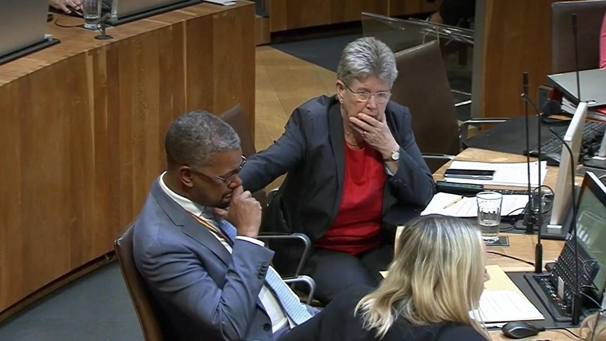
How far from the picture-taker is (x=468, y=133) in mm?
11578

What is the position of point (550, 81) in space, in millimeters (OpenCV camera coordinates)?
(1068, -382, 8414)

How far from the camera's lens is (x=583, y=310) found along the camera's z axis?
5.18 metres

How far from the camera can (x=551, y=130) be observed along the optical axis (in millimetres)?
7535

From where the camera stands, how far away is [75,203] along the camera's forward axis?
8.28m

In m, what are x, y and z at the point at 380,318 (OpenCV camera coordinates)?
(0.16, 0.31, 4.14)

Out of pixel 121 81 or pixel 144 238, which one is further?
pixel 121 81

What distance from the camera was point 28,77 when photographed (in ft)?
24.7

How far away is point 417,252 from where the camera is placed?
4.27 m

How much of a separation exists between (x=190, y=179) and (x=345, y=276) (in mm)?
1376

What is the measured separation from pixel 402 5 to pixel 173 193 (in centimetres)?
1272

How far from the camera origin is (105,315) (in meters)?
8.18

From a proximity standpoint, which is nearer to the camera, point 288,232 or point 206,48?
point 288,232

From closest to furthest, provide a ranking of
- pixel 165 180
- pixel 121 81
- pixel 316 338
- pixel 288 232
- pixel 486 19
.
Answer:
1. pixel 316 338
2. pixel 165 180
3. pixel 288 232
4. pixel 121 81
5. pixel 486 19

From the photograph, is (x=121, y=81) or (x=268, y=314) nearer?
(x=268, y=314)

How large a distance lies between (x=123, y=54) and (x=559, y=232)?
2.90 m

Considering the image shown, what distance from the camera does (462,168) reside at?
23.5ft

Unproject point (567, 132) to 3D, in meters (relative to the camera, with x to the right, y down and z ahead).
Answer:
(0.78, -0.11, 5.77)

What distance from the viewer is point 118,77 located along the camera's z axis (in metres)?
8.48

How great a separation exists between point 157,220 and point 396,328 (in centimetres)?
122

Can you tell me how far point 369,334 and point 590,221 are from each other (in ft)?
4.46

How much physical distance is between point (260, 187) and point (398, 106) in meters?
0.62

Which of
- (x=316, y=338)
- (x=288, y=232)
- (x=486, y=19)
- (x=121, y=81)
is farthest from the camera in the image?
(x=486, y=19)
